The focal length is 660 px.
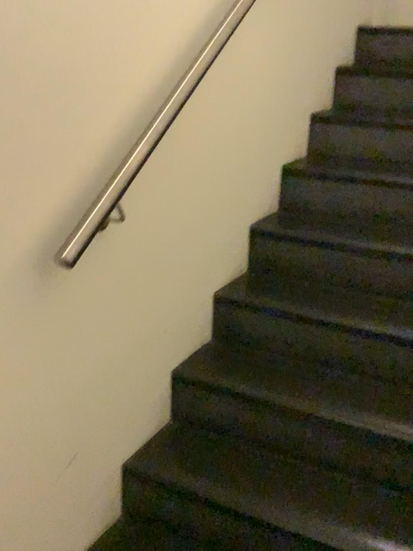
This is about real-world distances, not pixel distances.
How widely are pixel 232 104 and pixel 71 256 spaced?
856 millimetres

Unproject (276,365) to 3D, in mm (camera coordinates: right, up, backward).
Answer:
(213, -275, -2009)

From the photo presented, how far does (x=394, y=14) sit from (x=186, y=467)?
2416 mm

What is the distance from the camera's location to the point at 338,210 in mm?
2340

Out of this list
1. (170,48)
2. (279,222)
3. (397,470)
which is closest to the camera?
(170,48)

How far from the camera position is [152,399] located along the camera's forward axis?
6.15 feet

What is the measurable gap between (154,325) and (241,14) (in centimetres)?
89

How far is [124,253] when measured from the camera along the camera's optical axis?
159 cm

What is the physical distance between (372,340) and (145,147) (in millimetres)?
905

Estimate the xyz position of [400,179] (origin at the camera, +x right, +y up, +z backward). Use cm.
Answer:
(69, 34, -236)

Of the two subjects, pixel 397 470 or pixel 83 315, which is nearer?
pixel 83 315

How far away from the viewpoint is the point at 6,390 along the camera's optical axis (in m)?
1.30

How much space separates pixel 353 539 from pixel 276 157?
1.34 m

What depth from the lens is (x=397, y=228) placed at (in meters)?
2.20

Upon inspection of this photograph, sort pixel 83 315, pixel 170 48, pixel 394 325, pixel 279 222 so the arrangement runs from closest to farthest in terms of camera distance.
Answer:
1. pixel 83 315
2. pixel 170 48
3. pixel 394 325
4. pixel 279 222

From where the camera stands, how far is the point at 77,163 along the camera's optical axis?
1367 mm

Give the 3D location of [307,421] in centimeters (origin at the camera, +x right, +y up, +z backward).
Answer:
(28, -41, -184)

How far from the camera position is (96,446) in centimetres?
164

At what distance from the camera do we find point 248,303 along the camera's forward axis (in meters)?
2.12

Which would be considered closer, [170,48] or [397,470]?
[170,48]

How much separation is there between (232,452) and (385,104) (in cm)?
157

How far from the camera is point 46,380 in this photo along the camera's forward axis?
1.41 meters
